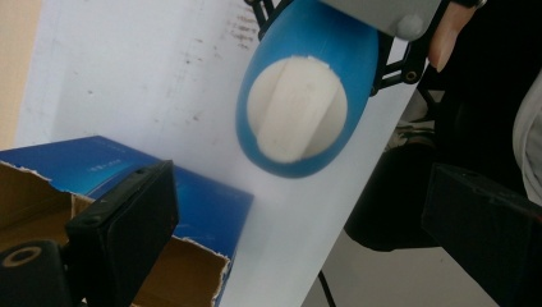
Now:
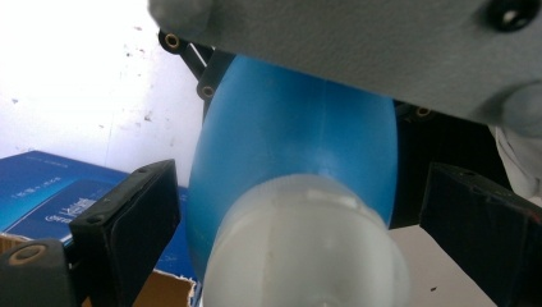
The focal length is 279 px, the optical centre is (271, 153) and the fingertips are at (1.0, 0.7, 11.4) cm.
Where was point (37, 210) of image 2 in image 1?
[106, 183]
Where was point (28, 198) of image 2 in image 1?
[98, 173]
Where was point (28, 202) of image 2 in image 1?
[99, 176]
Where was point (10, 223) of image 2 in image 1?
[88, 190]
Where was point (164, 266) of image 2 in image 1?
[205, 243]
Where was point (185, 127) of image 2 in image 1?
[227, 128]
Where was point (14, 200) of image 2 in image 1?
[88, 173]
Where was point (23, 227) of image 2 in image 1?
[97, 194]
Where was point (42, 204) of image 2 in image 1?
[109, 179]
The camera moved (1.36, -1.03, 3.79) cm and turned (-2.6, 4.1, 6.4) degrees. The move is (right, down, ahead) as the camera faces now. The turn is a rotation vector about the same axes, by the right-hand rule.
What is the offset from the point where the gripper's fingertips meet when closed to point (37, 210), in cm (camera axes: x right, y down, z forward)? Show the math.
In image 1: (106, 183)
Lens distortion: small
With the camera's turn undone = (106, 183) rotated by (2.6, -4.1, -6.4) degrees = (83, 191)
Shift in x = 83 - 37 = 46 px
Pixels from centre = 83 - 271 = -188 px
Depth = (focal length · move right - pixels from centre · move ahead) / shift = (279 · 1.36 - (-188) · 3.79) / 46 = (379.44 - (-712.52)) / 46 = 1091.96 / 46 = 23.7 cm
Right of the camera ≈ -20.1 cm
Down from the camera ≈ 4.9 cm
From the fingertips = (right, down, depth) - fingertips = (-20.1, 4.9, 23.7) - (1.0, 0.7, 11.4) = (-21.1, 4.2, 12.3) cm
Between the fingers? no
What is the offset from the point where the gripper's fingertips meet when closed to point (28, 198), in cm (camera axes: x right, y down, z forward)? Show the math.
In image 1: (98, 173)
Lens distortion: small
With the camera's turn undone = (98, 173) rotated by (2.6, -4.1, -6.4) degrees = (73, 182)
Shift in x = 73 - 28 = 45 px
Pixels from centre = 73 - 271 = -198 px
Depth = (focal length · move right - pixels from centre · move ahead) / shift = (279 · 1.36 - (-198) · 3.79) / 45 = (379.44 - (-750.42)) / 45 = 1129.86 / 45 = 25.1 cm
Right of the camera ≈ -22.1 cm
Down from the camera ≈ 4.1 cm
From the fingertips = (right, down, depth) - fingertips = (-22.1, 4.1, 25.1) - (1.0, 0.7, 11.4) = (-23.1, 3.4, 13.7) cm
Between the fingers? no
